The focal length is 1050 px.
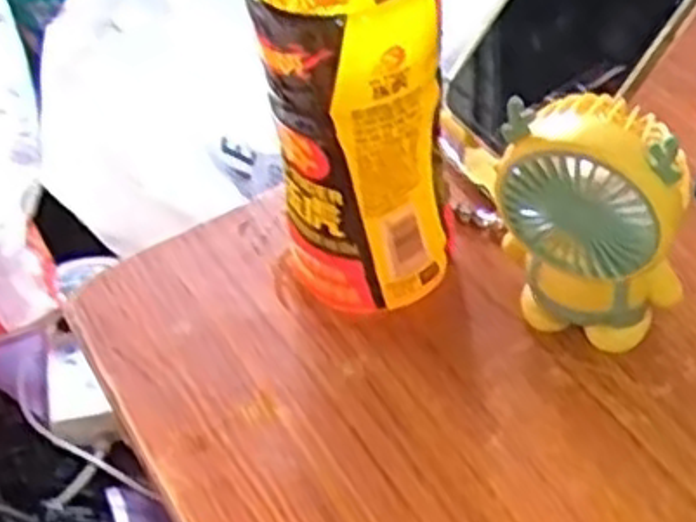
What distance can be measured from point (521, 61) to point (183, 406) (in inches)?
8.22

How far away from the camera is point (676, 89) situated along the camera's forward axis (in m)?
0.51

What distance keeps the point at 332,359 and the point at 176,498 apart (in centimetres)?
8.2

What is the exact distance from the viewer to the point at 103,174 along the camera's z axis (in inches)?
33.54

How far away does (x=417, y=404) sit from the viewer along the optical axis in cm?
41.9

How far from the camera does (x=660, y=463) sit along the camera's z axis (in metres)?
0.39

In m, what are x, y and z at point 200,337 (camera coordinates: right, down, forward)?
(-0.063, 0.033, 0.462)

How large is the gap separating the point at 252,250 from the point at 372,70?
0.497ft

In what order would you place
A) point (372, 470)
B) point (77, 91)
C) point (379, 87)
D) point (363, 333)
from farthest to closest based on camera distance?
point (77, 91) → point (363, 333) → point (372, 470) → point (379, 87)

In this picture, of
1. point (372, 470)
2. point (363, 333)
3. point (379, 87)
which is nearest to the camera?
point (379, 87)

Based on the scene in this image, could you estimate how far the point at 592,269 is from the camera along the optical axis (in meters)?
0.40

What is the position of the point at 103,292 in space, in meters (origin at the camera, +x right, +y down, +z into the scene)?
(-0.106, 0.013, 0.466)

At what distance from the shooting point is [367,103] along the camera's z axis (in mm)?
370

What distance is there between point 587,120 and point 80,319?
0.752 ft

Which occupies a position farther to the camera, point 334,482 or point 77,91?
point 77,91

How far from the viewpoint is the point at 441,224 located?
43.7 centimetres

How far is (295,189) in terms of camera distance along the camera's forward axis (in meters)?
0.42

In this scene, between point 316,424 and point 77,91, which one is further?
point 77,91

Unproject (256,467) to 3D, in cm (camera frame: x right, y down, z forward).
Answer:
(-3.5, 7.9, 41.3)

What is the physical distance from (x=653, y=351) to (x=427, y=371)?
92mm

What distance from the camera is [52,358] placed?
34.36 inches

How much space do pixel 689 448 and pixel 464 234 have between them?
14.0 cm

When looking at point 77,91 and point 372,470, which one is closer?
point 372,470
